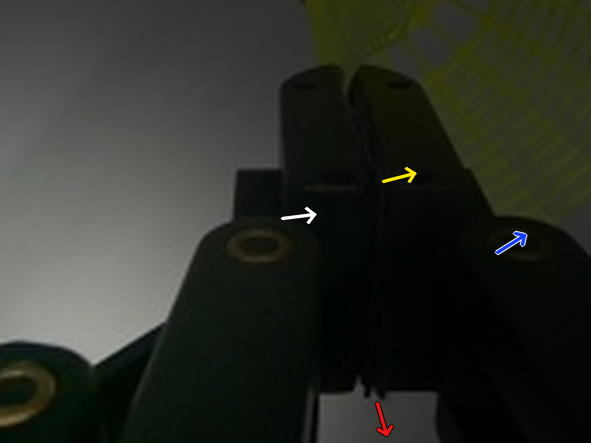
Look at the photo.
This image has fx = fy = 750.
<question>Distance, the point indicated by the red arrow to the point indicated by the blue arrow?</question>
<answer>Best guess: 18.2 cm.</answer>
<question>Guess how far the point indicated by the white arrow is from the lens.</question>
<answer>Estimated at 8.7 cm.</answer>
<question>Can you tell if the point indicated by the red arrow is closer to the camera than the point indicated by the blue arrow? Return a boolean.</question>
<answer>False</answer>
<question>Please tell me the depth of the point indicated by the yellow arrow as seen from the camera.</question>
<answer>Looks like 9.0 cm.</answer>
